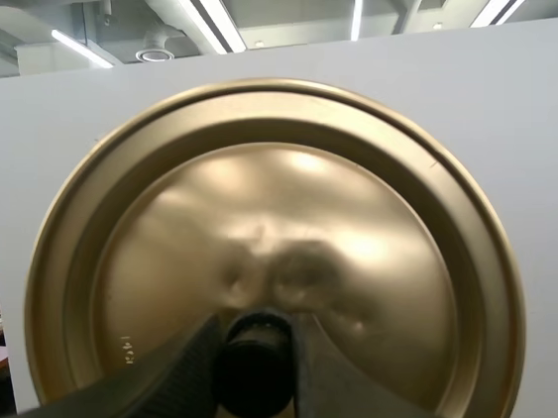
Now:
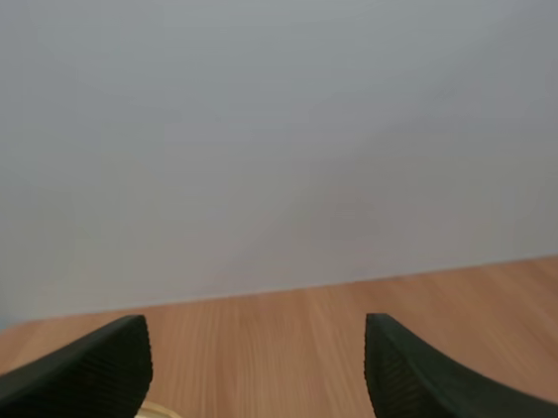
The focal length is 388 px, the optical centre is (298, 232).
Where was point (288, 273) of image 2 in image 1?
out of view
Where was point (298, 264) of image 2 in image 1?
out of view
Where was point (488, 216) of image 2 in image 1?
out of view
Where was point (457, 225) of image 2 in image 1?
out of view
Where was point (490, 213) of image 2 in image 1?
out of view
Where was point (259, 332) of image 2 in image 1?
out of view
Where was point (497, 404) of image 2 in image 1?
on the gripper
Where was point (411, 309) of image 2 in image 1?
out of view
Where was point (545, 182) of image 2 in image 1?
out of view
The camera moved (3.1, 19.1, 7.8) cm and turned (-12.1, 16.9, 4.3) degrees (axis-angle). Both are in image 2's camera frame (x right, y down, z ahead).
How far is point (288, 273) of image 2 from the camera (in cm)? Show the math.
In image 1: out of view, so can't triangulate
Depth ≈ 62.2 cm
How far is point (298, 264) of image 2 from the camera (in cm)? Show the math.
In image 1: out of view, so can't triangulate
Depth ≈ 61.7 cm
